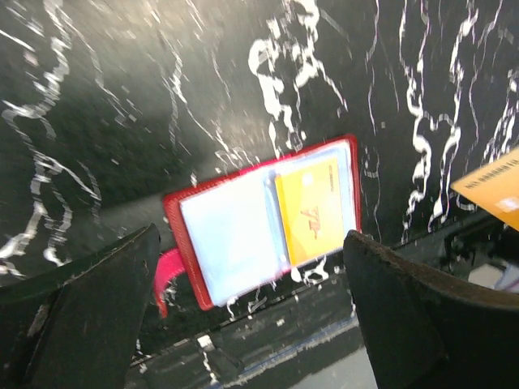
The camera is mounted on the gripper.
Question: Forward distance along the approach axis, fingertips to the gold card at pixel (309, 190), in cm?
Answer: The approach-axis offset between the TCP and the gold card at pixel (309, 190) is 8.3 cm.

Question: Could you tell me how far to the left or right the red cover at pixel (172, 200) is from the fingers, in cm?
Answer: The TCP must translate sideways to align with the red cover at pixel (172, 200), by 5.4 cm left.

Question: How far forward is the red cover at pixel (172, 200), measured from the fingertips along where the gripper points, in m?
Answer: Projected onto the approach axis, the distance from the fingertips to the red cover at pixel (172, 200) comes to 0.055 m.

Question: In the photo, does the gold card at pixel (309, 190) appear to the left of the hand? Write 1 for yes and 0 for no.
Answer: 0

